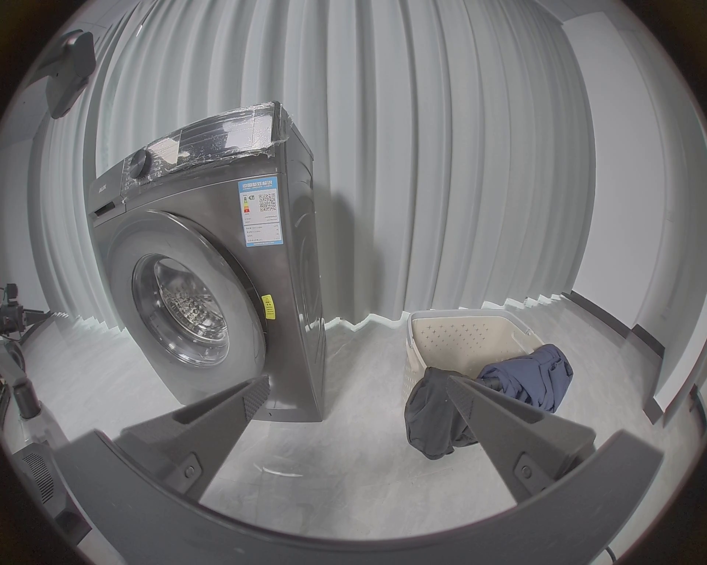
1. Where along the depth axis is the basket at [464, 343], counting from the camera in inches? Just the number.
23.8
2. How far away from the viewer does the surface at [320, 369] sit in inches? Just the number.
24.7
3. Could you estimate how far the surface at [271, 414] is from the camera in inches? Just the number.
20.5
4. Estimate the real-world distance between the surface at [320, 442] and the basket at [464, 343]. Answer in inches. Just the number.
23.2
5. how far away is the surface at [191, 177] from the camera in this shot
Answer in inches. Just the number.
9.4
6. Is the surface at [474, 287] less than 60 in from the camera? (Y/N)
Y
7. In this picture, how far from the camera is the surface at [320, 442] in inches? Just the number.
19.6
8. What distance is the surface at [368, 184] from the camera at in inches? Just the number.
32.1
